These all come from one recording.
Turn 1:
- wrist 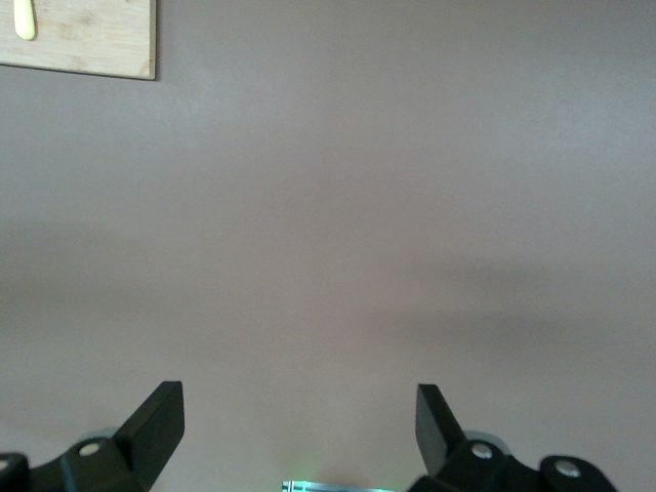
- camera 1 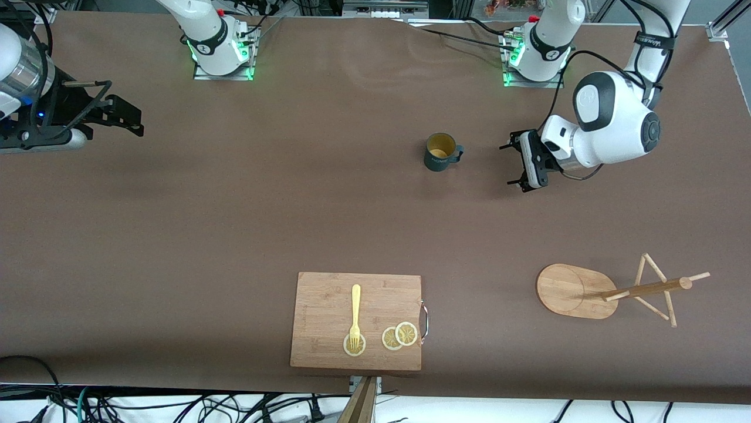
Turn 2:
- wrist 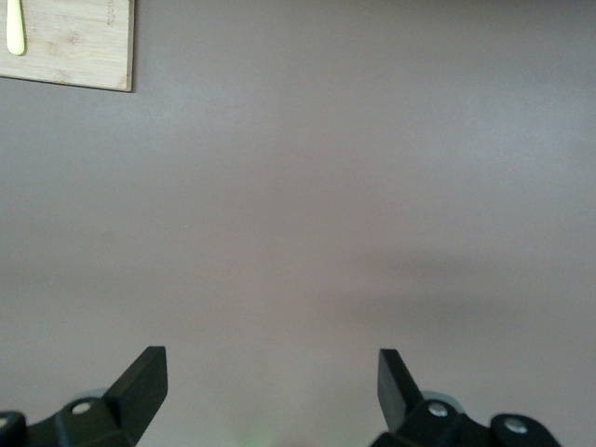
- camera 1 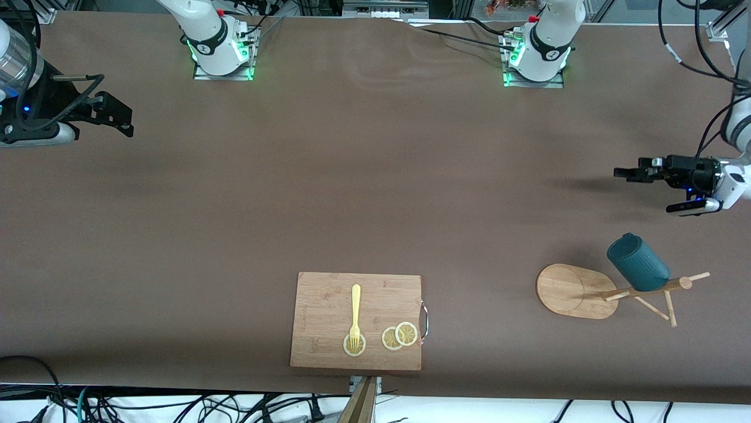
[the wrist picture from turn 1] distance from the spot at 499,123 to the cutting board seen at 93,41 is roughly 557 millimetres
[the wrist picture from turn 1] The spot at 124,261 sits 597 millimetres from the camera.
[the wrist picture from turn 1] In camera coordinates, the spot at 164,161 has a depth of 562 millimetres.
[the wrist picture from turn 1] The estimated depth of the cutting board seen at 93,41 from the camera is 527 millimetres.
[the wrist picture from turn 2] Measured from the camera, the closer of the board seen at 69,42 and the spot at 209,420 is the board seen at 69,42.
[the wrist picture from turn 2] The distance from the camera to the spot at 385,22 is 541 millimetres.
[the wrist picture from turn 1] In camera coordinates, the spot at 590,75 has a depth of 516 millimetres.
